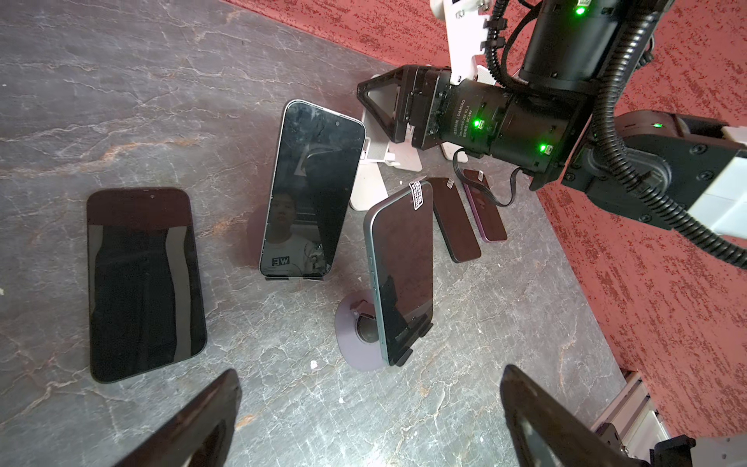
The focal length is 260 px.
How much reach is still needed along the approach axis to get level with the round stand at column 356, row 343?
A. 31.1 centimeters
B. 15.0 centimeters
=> B
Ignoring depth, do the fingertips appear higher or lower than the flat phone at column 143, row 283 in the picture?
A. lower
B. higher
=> A
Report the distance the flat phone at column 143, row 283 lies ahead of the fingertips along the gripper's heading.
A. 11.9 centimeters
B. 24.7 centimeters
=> A
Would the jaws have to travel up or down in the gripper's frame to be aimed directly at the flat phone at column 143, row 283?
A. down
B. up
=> A
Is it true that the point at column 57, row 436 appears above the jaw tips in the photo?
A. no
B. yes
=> A
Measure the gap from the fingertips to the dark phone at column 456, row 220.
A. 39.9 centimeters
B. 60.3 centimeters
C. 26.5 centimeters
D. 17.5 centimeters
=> A
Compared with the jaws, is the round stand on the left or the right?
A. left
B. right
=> A
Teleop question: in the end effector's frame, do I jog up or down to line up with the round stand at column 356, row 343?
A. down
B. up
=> A
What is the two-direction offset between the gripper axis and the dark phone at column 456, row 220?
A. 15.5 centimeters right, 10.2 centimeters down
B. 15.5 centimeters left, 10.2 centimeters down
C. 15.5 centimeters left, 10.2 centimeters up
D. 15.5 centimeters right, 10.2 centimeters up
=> A
